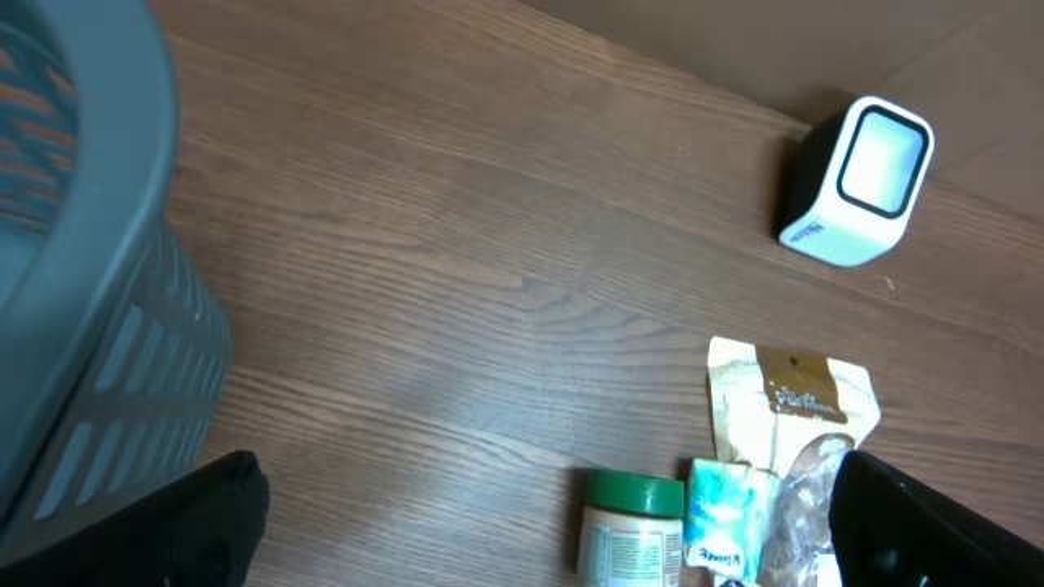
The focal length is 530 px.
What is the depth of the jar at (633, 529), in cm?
34.6
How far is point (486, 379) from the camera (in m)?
0.399
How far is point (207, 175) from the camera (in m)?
0.382
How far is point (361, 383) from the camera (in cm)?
37.6
